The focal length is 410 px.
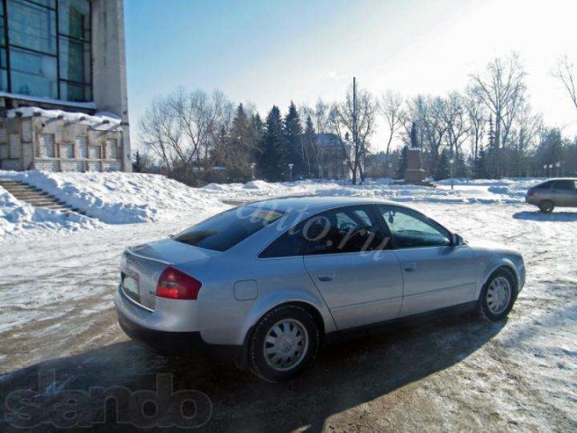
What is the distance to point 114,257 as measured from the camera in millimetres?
8859

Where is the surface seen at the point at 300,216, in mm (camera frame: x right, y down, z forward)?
(114, 4, 3809)

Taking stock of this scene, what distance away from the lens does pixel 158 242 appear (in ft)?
13.5

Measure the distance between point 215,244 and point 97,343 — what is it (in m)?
1.87

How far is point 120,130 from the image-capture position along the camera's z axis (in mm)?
25234

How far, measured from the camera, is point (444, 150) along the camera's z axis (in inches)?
2830

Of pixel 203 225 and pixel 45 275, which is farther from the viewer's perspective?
pixel 45 275

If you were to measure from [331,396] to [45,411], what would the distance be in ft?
7.06

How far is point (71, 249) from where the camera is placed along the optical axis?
9836 millimetres

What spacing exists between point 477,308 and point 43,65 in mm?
28829

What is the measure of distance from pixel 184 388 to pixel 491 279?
11.8 ft

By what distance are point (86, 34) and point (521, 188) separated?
3732 centimetres

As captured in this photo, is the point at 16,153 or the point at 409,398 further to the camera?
the point at 16,153

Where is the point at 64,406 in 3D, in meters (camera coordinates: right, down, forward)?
(-1.70, 1.44, 3.08)

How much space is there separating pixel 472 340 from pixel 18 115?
23.2m

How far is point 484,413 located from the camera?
2.98 meters

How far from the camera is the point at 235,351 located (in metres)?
3.23

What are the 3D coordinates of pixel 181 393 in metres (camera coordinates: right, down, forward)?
(-0.86, 1.42, 3.27)

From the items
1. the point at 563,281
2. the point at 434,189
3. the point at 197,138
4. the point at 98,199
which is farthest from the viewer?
the point at 197,138

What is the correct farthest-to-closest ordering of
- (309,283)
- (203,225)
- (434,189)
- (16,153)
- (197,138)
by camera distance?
(197,138), (434,189), (16,153), (203,225), (309,283)

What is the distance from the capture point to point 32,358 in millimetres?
3914

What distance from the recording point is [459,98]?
235ft

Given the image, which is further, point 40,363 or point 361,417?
point 40,363
